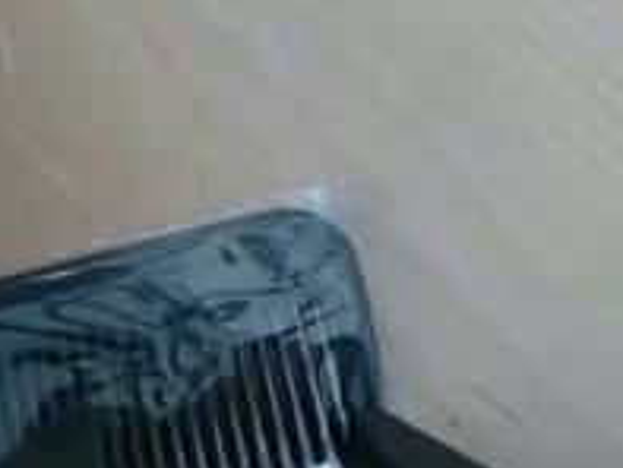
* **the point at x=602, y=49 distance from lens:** 12.0 centimeters
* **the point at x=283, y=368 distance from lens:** 10.8 centimeters
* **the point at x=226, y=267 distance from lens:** 11.2 centimeters
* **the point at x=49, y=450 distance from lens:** 8.8 centimeters
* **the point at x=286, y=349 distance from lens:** 10.9 centimeters
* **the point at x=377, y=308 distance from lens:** 11.3 centimeters
